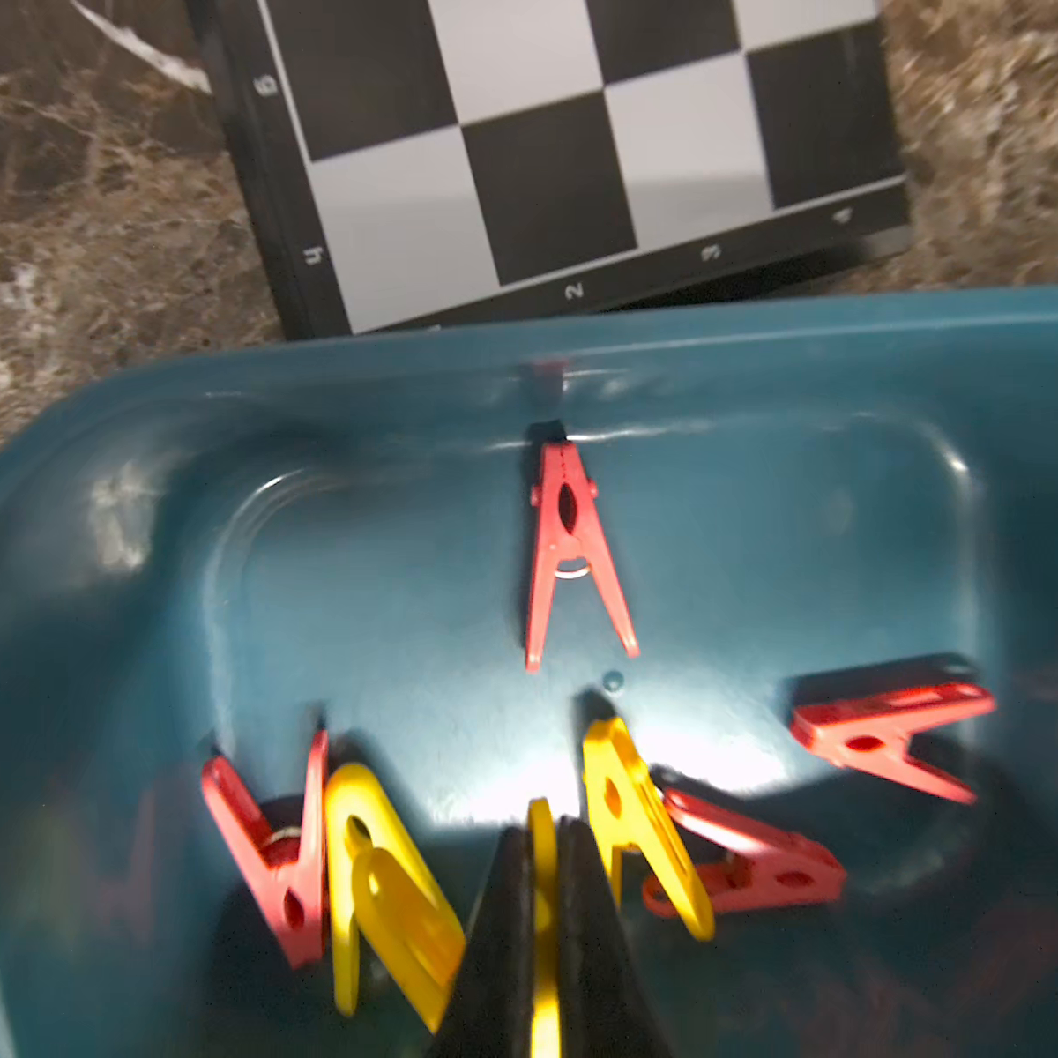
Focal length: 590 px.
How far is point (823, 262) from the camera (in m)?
0.136
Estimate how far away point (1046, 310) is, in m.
0.100
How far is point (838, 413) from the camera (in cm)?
16.5
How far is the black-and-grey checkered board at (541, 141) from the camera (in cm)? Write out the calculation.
Real span ≈ 14.2 cm
Opposite edges: (238, 169), (891, 110)
Apparent span = sqrt((891 - 238)^2 + (169 - 110)^2) = 656 px
Depth = focal length * real span / apparent span = 590 * 14.2 / 656 = 12.8 cm
